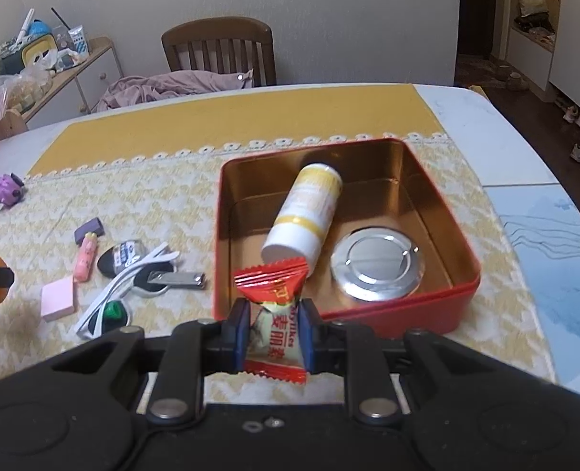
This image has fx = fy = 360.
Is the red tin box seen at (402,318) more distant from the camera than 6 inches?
yes
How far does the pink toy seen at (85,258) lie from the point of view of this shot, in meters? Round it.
~0.33 meters
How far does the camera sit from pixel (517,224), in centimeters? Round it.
~32 centimeters
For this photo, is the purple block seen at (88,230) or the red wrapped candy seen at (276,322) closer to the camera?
the red wrapped candy
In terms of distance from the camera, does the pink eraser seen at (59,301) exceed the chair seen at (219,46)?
no
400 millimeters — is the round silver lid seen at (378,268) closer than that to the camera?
yes
